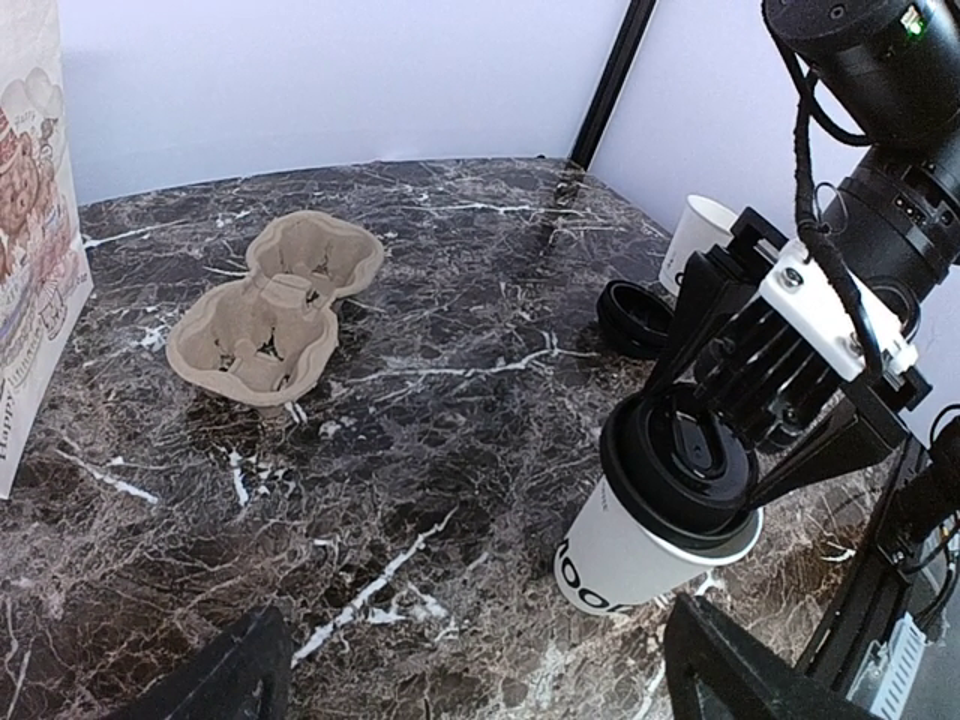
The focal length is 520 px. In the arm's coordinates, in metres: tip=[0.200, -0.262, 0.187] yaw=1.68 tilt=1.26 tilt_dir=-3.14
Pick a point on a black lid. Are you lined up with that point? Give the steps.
Black lid: at (635, 318)
Spot straight below the gripper: below the picture
Offset right in the picture ~ 0.192 m
Offset up in the picture ~ 0.324 m
Picture right, in the arm's axes = (cos(yaw), sin(yaw)) = (cos(1.68), sin(1.68)) = (-0.109, 0.994)
Picture up, in the arm's axes = (-sin(yaw), cos(yaw)) = (-0.994, -0.109)
Move = offset right * picture right + offset up * picture up = 0.192 * (-0.109, 0.994) + 0.324 * (-0.994, -0.109) = (-0.343, 0.156) m
Target = tip + move = (0.200, -0.262) + (-0.343, 0.156) = (-0.143, -0.106) m
Length of the move = sqrt((-0.343)**2 + 0.156**2) = 0.377 m
Lined up (within 0.02 m)? 0.377 >= 0.02, so no
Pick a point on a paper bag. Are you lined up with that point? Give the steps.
Paper bag: at (45, 273)
Spot straight below the gripper: below the picture
Offset right in the picture ~ -0.271 m
Offset up in the picture ~ 0.208 m
Picture right, in the arm's axes = (cos(yaw), sin(yaw)) = (cos(1.68), sin(1.68)) = (-0.109, 0.994)
Picture up, in the arm's axes = (-sin(yaw), cos(yaw)) = (-0.994, -0.109)
Move = offset right * picture right + offset up * picture up = -0.271 * (-0.109, 0.994) + 0.208 * (-0.994, -0.109) = (-0.177, -0.292) m
Target = tip + move = (0.200, -0.262) + (-0.177, -0.292) = (0.023, -0.554) m
Length of the move = sqrt((-0.177)**2 + (-0.292)**2) = 0.341 m
Lined up (within 0.02 m)? 0.341 >= 0.02, so no
